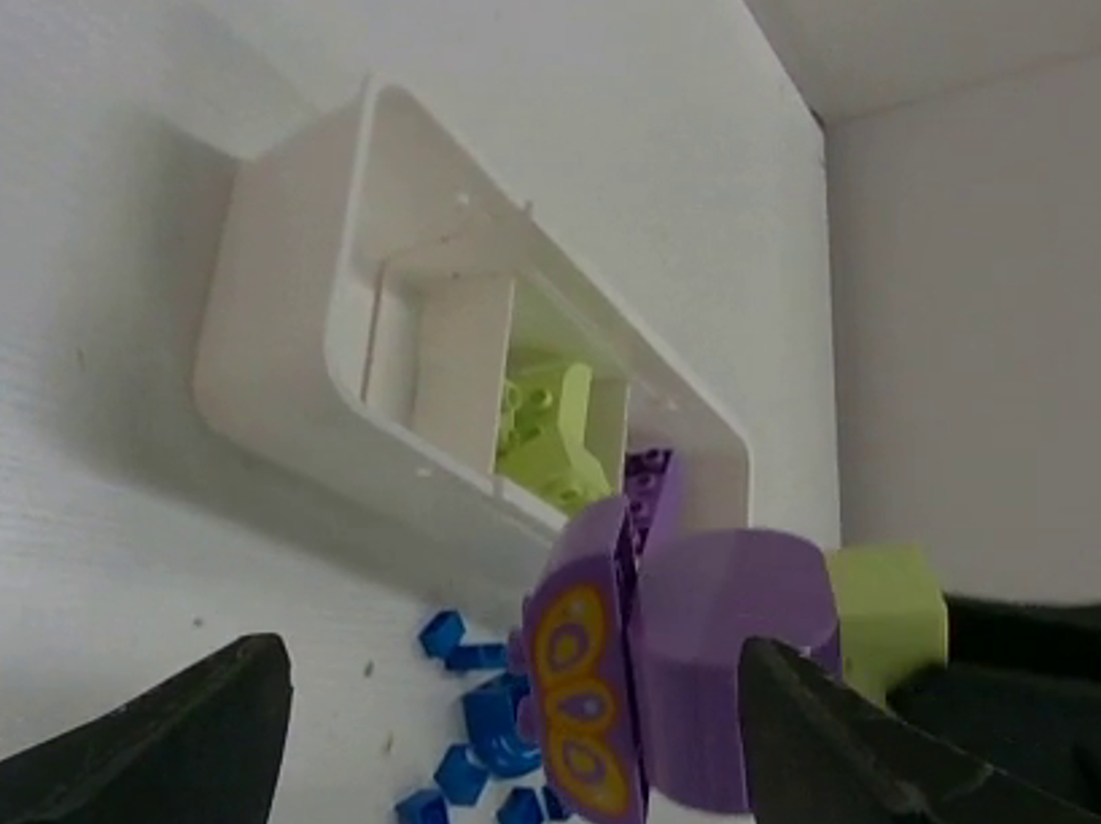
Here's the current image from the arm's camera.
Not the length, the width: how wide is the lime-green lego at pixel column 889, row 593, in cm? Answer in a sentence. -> The lime-green lego at pixel column 889, row 593 has a width of 1.9 cm.
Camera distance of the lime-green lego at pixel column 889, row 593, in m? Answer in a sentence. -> Along the camera's viewing axis, the lime-green lego at pixel column 889, row 593 is 0.195 m out.
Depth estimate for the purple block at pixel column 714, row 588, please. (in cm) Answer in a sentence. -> The estimated depth of the purple block at pixel column 714, row 588 from the camera is 19.8 cm.
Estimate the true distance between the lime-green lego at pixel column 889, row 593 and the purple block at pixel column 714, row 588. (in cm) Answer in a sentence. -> Measured in 3D, the distance from the lime-green lego at pixel column 889, row 593 to the purple block at pixel column 714, row 588 is 3.2 cm.
